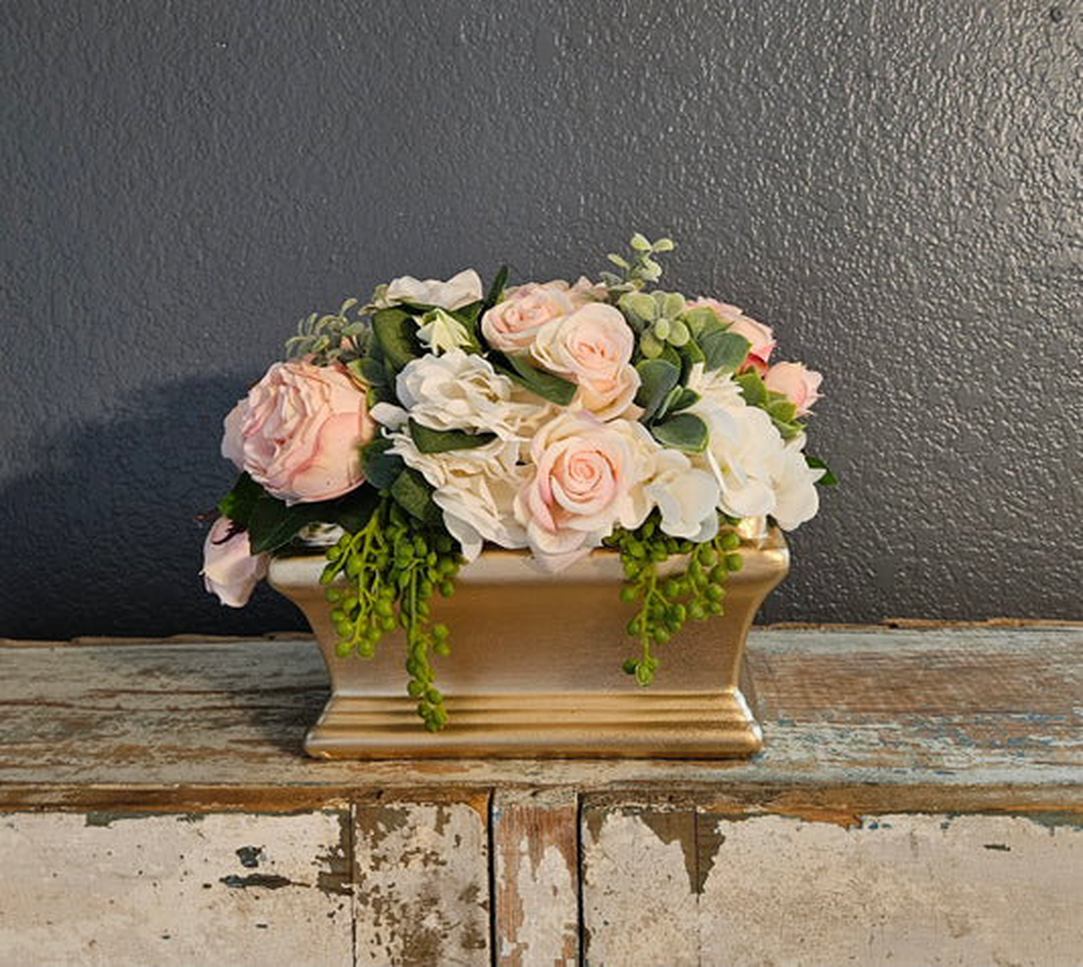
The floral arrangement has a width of 31.2 cm.
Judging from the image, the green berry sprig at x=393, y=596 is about 12.4 cm long.
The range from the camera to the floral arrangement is 83.4 cm.
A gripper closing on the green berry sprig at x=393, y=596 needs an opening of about 6.8 cm.
